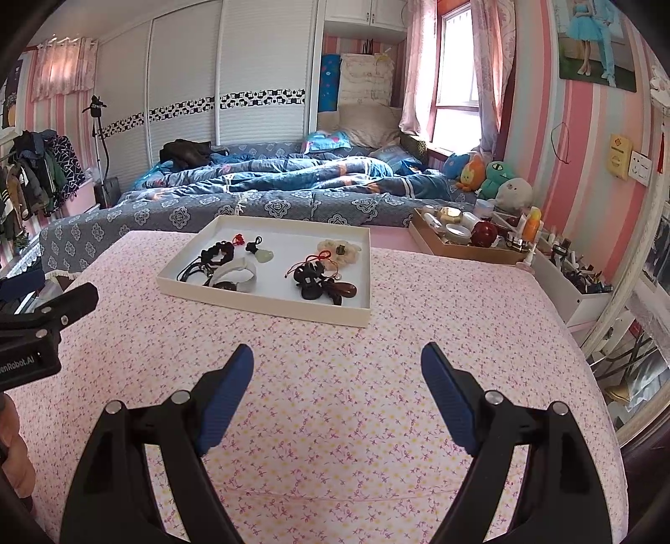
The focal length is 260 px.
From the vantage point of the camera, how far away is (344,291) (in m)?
0.376

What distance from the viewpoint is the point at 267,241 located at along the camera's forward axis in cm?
49.7

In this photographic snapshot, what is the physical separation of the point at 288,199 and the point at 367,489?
0.781m

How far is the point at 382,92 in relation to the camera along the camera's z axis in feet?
6.953

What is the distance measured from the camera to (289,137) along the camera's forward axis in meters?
2.322

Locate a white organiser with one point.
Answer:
(571,291)

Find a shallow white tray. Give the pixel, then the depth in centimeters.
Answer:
(268,304), 32.8 centimeters

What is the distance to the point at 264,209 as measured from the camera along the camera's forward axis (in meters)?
0.768

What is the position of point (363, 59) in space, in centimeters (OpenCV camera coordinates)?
(27.5, -217.4, 191.6)

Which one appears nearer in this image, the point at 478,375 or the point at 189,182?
the point at 478,375

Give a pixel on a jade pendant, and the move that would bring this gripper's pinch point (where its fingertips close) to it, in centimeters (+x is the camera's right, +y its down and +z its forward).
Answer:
[264, 256], offset (-12.7, -6.9, 31.5)

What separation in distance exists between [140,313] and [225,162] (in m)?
2.074

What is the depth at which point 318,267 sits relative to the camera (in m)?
0.377

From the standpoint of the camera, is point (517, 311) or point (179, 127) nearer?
point (517, 311)

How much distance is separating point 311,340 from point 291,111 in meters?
2.555

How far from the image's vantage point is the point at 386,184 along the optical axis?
98.1 cm

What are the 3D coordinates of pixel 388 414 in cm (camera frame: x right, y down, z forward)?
(5.5, 14.4, 23.5)

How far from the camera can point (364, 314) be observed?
1.056ft

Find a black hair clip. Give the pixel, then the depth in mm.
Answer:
[312,278], 369 mm

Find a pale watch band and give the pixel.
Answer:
(238, 272)

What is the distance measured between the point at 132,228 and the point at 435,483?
107.7 cm

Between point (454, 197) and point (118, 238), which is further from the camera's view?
point (454, 197)
